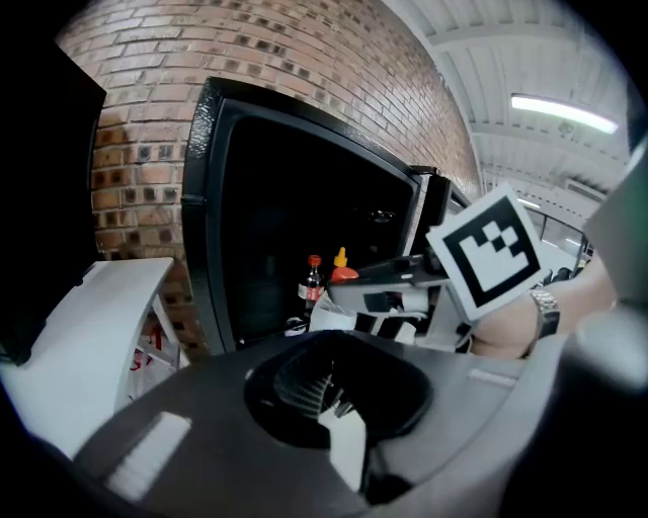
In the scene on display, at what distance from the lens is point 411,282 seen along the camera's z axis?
0.110 metres

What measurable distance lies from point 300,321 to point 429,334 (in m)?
0.317

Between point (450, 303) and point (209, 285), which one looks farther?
point (209, 285)

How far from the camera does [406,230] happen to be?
300mm

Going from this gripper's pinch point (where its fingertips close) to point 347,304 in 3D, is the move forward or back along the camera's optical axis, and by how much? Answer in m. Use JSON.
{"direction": "forward", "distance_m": 0.043}

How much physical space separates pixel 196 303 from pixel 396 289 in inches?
7.57

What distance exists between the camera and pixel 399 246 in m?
0.310

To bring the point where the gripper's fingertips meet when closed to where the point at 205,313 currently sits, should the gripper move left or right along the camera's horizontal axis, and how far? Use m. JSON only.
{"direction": "left", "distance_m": 0.140}

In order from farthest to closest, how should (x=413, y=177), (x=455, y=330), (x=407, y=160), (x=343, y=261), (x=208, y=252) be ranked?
1. (x=407, y=160)
2. (x=343, y=261)
3. (x=413, y=177)
4. (x=208, y=252)
5. (x=455, y=330)

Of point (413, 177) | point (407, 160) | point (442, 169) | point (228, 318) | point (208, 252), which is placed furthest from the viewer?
point (442, 169)

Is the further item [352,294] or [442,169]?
[442,169]

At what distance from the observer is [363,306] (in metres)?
0.140

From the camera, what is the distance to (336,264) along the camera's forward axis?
36.7 cm

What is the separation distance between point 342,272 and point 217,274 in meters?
0.137

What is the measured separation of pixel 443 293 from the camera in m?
0.087

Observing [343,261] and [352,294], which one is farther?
[343,261]

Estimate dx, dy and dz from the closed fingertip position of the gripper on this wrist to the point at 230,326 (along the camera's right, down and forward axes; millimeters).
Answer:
(-125, 31, 48)

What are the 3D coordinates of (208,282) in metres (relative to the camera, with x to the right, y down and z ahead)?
(-0.117, 0.026, 0.128)

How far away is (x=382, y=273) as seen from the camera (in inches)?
7.61

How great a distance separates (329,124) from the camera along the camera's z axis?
0.444ft

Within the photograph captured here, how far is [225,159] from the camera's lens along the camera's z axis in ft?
0.332

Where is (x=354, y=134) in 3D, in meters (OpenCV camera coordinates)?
(0.034, -0.149, 0.155)

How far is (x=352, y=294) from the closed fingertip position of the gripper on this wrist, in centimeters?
4.3

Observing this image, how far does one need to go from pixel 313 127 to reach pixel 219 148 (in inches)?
3.63

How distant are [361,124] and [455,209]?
543 mm

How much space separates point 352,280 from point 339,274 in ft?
0.074

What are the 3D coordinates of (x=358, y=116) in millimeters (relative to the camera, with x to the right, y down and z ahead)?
(136, -599, 513)
